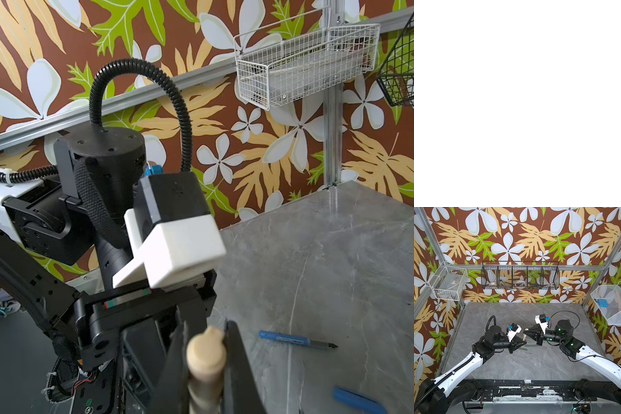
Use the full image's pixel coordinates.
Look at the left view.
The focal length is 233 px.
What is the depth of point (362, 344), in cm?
36.5
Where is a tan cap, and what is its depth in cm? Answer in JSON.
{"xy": [206, 354], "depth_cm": 7.2}
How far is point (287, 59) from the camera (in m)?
0.595
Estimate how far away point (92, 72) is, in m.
0.529
